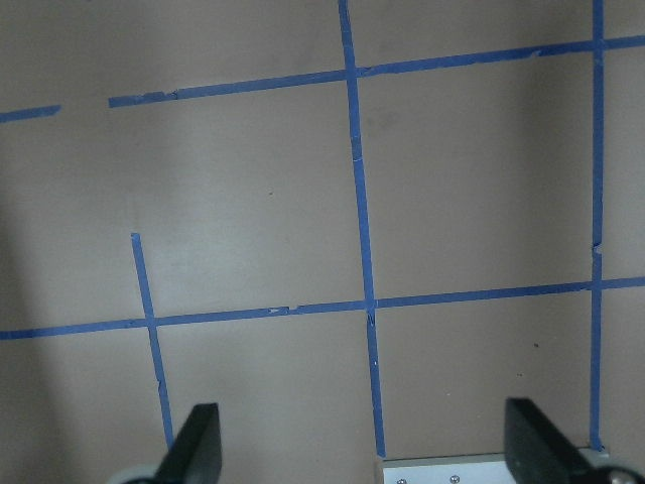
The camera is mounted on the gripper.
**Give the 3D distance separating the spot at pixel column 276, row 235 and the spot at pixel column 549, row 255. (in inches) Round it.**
About 11 inches.

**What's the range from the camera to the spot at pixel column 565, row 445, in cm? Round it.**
About 11 centimeters.

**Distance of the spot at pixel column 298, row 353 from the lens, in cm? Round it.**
About 52 centimeters.

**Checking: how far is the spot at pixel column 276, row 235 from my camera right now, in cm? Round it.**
About 50 centimeters.

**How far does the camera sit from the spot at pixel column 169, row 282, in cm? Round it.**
About 52 centimeters.

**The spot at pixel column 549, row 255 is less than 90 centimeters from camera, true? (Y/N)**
Y.

